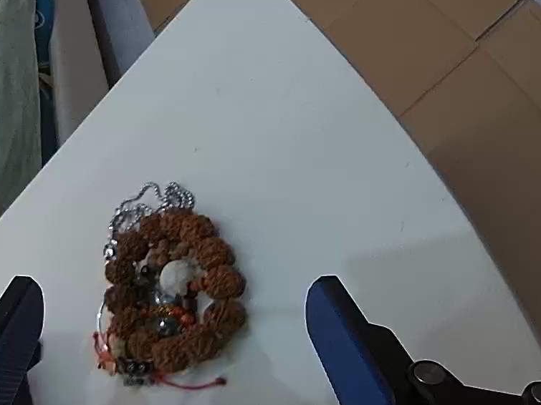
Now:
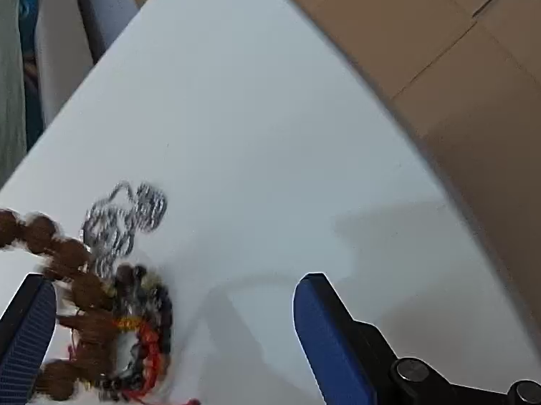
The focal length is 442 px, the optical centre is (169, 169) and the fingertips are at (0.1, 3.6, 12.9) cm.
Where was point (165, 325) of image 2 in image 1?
[192, 311]
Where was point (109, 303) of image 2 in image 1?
[136, 291]
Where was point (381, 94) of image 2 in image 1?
[393, 112]
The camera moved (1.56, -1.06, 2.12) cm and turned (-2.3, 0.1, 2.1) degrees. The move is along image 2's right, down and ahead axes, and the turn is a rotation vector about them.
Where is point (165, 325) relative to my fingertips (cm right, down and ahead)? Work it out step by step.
In image 1: (192, 311)
Lens distortion: small
Without the rotation = (192, 311) rotated by (2.3, -0.1, -2.1) degrees = (196, 291)
Shift in y = 291 - 325 = -34 px
Pixels from centre = 291 - 169 = 122 px
Depth = (focal length * move down - pixels from centre * move ahead) / shift = (442 * (-1.06) - 122 * 2.12) / (-34) = (-468.52 - 258.64) / (-34) = -727.16 / (-34) = 21.4 cm
Right of the camera: about -0.2 cm
Down from the camera: about 7.9 cm
Offset = (right, down, depth) - fingertips = (-0.2, 7.9, 21.4) - (0.1, 3.6, 12.9) = (-0.3, 4.3, 8.5) cm
If I closed now, would that point be between the fingertips? no
